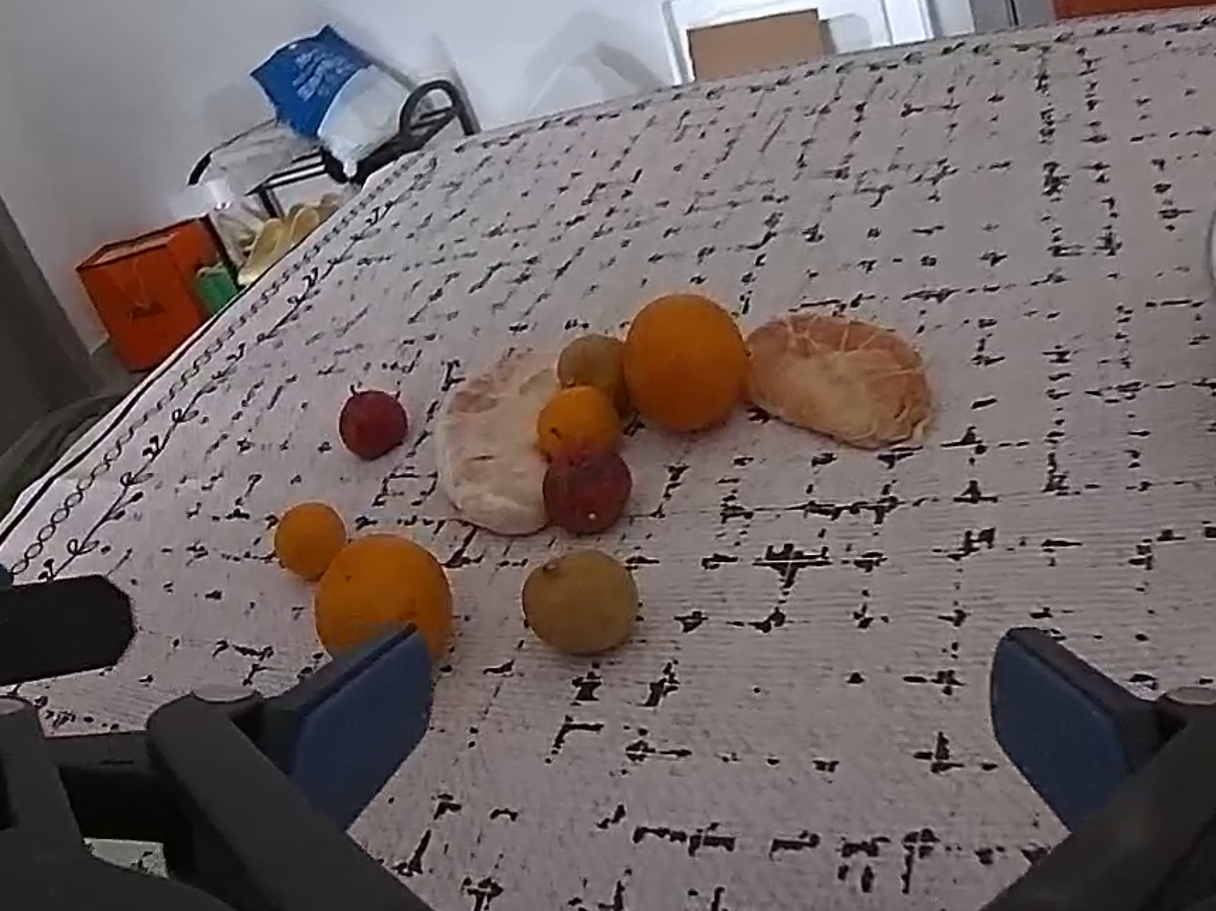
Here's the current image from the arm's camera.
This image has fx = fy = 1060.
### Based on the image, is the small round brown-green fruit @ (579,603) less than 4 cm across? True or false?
True.

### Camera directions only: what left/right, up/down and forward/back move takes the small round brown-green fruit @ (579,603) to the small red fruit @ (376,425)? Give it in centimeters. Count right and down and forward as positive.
-8.8, -3.8, 11.6

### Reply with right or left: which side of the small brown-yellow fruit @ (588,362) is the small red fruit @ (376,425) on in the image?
left

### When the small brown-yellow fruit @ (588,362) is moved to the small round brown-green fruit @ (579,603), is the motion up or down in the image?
down

